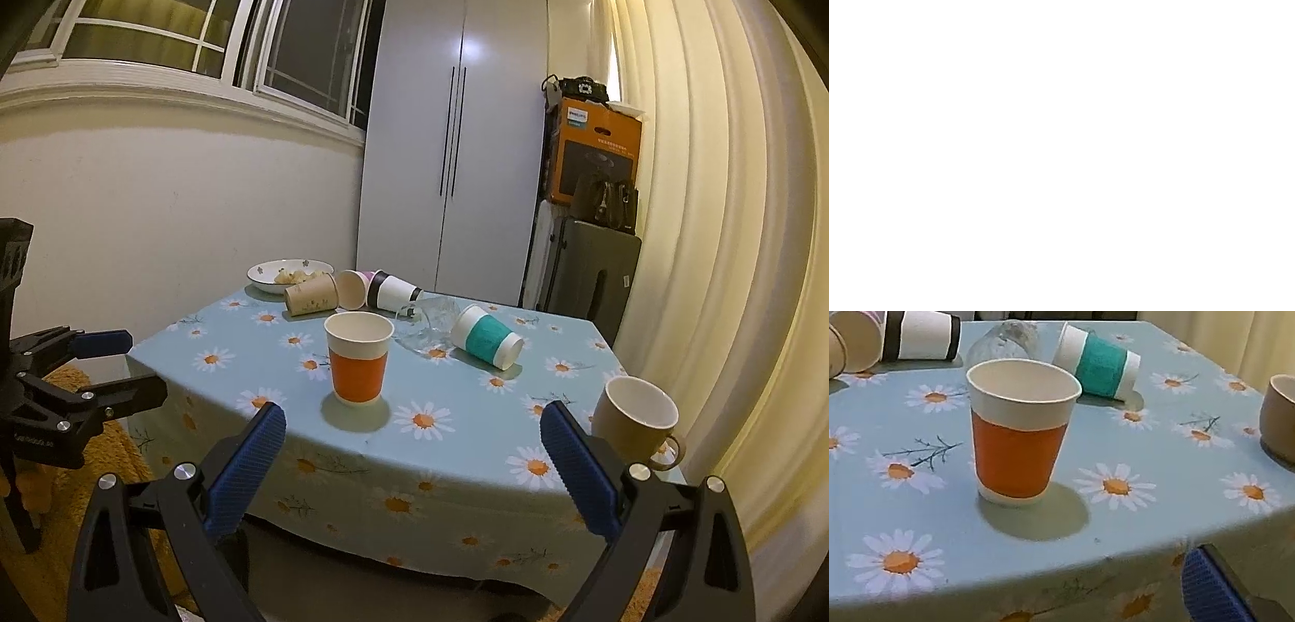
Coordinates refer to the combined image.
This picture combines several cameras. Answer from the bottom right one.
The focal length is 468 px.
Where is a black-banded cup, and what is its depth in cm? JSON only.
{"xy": [920, 330], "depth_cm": 52.7}
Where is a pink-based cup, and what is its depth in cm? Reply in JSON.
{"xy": [857, 337], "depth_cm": 50.2}
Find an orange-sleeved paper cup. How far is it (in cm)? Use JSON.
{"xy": [1022, 432], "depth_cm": 30.0}
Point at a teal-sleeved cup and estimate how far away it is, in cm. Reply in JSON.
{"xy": [1097, 362], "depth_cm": 48.3}
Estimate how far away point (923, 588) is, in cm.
26.1
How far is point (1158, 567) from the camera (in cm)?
31.9
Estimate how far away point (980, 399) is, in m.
0.301
